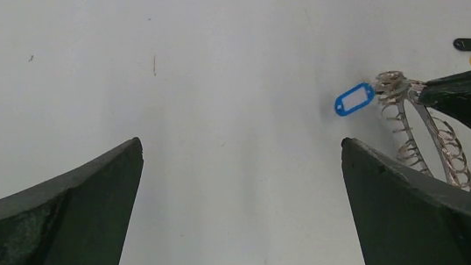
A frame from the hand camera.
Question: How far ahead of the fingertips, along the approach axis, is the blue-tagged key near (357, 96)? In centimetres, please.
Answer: 18.5 cm

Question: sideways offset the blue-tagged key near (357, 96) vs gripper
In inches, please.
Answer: right 5.4 in

